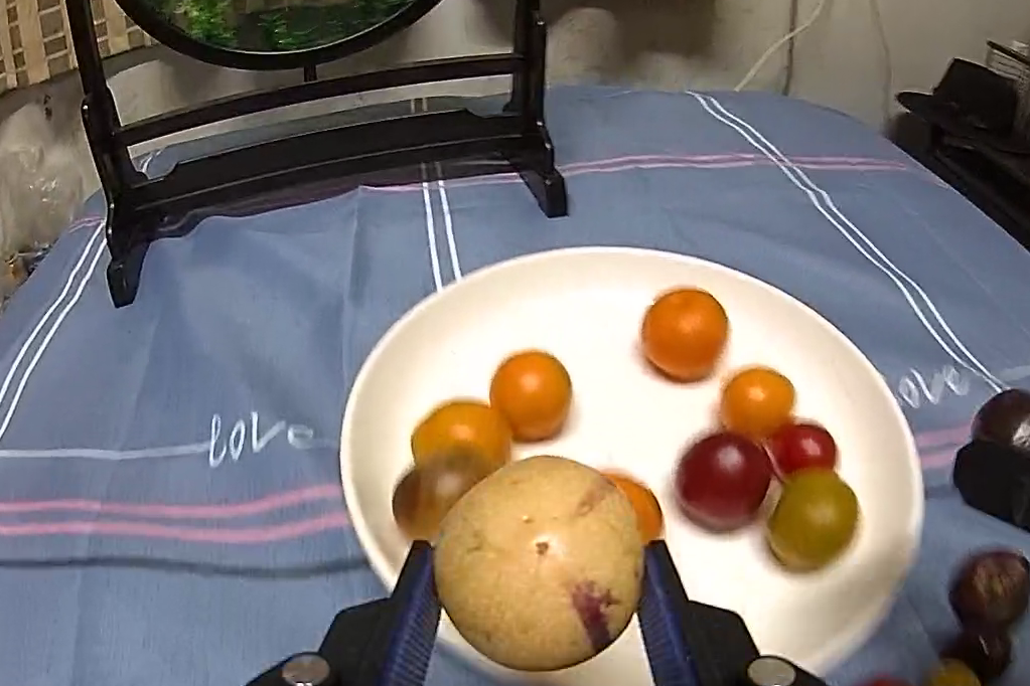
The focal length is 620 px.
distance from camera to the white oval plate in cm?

33.9 centimetres

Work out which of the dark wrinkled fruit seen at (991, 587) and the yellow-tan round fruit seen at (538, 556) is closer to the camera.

The yellow-tan round fruit

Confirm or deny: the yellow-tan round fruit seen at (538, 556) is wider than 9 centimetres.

No

